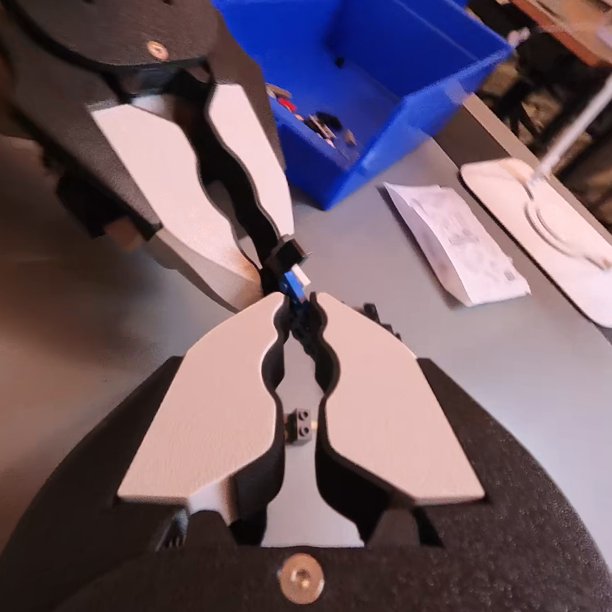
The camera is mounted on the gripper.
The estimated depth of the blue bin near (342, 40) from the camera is 47.6 cm.
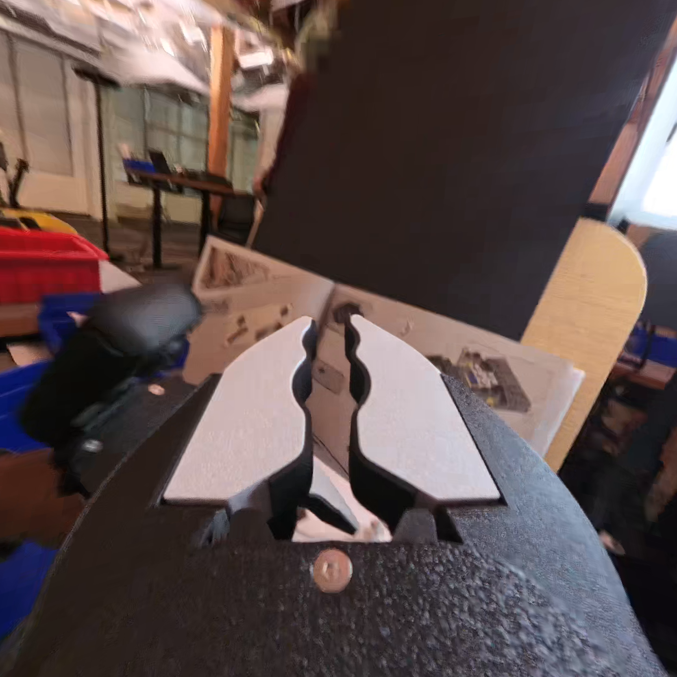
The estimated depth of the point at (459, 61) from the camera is 26.8 cm.
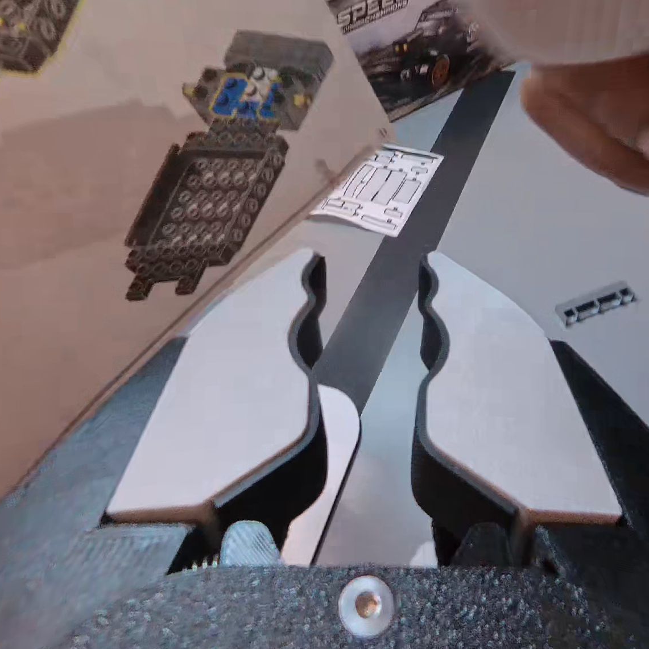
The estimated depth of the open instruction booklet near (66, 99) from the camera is 12.3 cm.
